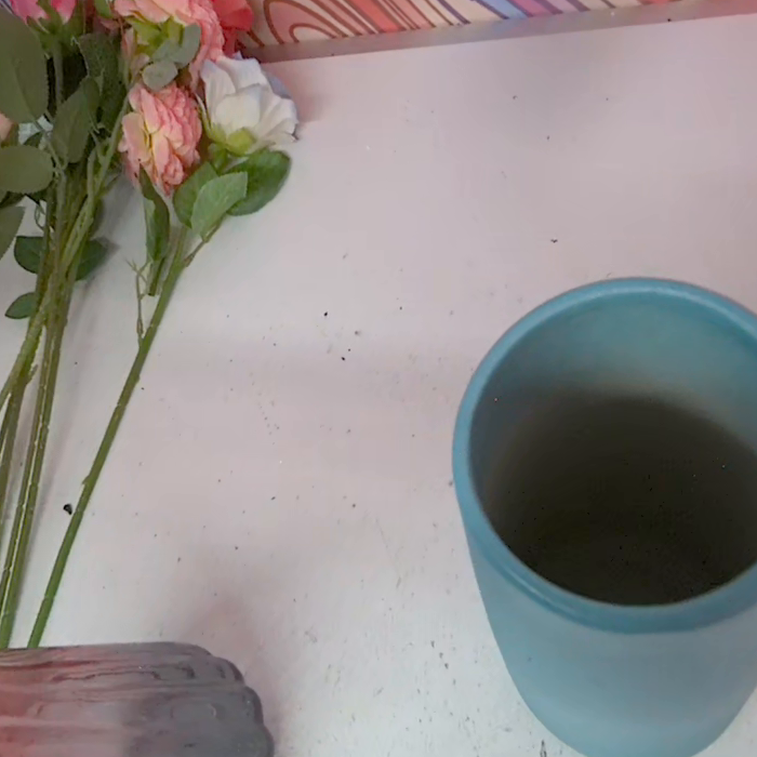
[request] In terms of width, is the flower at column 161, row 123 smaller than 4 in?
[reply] yes
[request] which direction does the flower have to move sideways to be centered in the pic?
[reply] right
